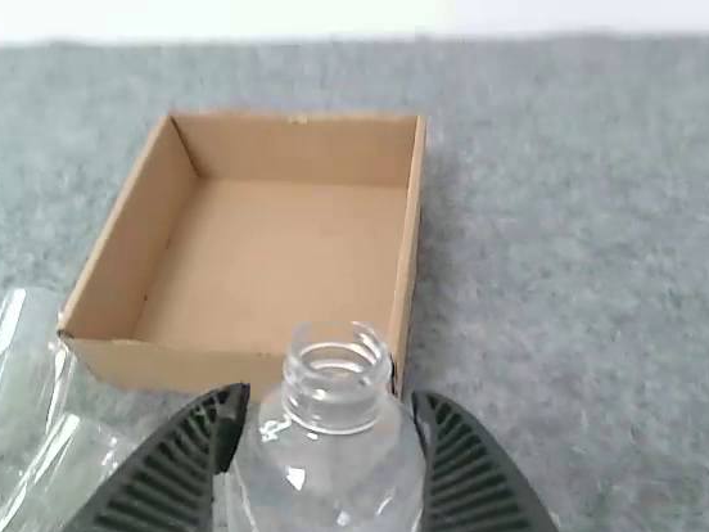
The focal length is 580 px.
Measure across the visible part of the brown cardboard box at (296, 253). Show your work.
True size ≈ 16.0 cm
Edge pixels: (93, 250), (415, 255)
Size in pixels = √((415 - 93)² + (255 - 250)²) = 322 px
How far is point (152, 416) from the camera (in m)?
0.299
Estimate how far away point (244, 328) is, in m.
0.323
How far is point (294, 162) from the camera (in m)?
0.367
